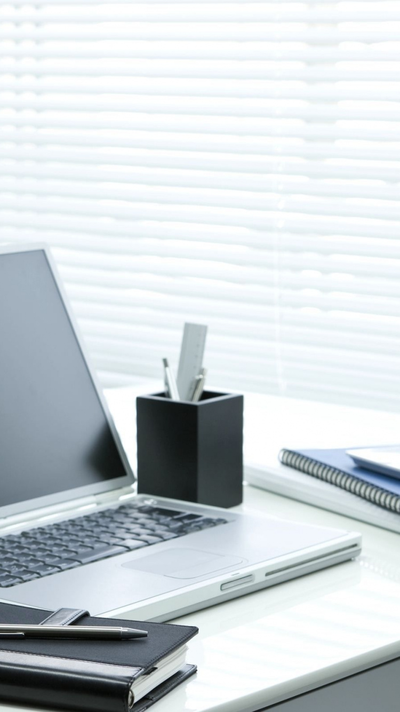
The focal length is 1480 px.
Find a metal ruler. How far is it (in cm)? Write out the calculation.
Pixel: (191, 358)
Edge pixels: (183, 400), (196, 324)
Size in pixels = sqrt((196 - 183)^2 + (400 - 324)^2) = 77 px
True size ≈ 7.7 cm
Depth = focal length * true size / size in pixels = 1480 * 7.7 / 77 = 148.0 cm
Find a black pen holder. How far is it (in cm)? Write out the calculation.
Pixel: (191, 448)
Edge pixels: (137, 398), (241, 496)
Size in pixels = sqrt((241 - 137)^2 + (496 - 398)^2) = 143 px
True size ≈ 13.6 cm
Depth = focal length * true size / size in pixels = 1480 * 13.6 / 143 = 140.8 cm
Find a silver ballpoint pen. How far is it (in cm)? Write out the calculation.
Pixel: (170, 381)
Edge pixels: (164, 358), (176, 400)
Size in pixels = sqrt((176 - 164)^2 + (400 - 358)^2) = 44 px
True size ≈ 4.2 cm
Depth = focal length * true size / size in pixels = 1480 * 4.2 / 44 = 141.3 cm
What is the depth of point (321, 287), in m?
1.968
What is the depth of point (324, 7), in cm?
192.0
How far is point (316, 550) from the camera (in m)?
1.260
